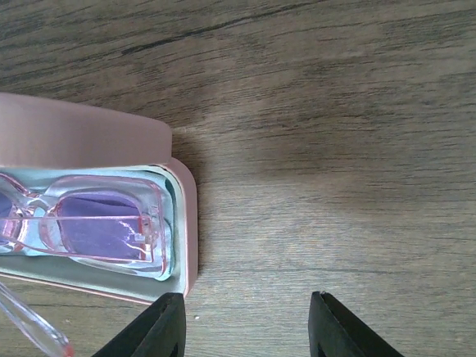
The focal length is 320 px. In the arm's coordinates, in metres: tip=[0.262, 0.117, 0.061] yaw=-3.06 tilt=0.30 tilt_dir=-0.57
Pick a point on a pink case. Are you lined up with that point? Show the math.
Pink case: at (31, 133)
Going straight down, the gripper lands at: (274, 246)
Gap right in the picture ≈ -0.037 m
Gap up in the picture ≈ 0.054 m
Picture right, in the arm's axes = (cos(yaw), sin(yaw)) = (cos(-3.06), sin(-3.06)) = (-0.997, -0.082)
Picture up, in the arm's axes = (-sin(yaw), cos(yaw)) = (0.082, -0.997)
Move = gap right × picture right + gap up × picture up = -0.037 × (-0.997, -0.082) + 0.054 × (0.082, -0.997) = (0.041, -0.051) m
New position = tip + move = (0.262, 0.117) + (0.041, -0.051) = (0.303, 0.066) m
Distance to move = √(0.041² + (-0.051)²) = 0.065 m
Lined up (within 0.02 m)? 0.065 ≥ 0.02, so no
